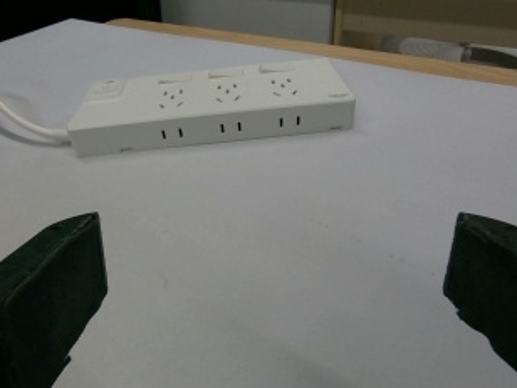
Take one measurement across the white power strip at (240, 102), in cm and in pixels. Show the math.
Real span ≈ 21.1 cm
Edges: (70, 120), (349, 92)
Span in pixels = sqrt((349 - 70)^2 + (120 - 92)^2) = 280 px
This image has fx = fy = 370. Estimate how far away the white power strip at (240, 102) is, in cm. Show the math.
Depth = focal length * real span / span in pixels = 370 * 21.1 / 280 = 27.9 cm
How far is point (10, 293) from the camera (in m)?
0.06
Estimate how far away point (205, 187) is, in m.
0.24
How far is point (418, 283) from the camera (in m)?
0.17
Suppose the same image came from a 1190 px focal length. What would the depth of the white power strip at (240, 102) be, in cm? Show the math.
Depth = focal length * real span / span in pixels = 1190 * 21.1 / 280 = 89.7 cm
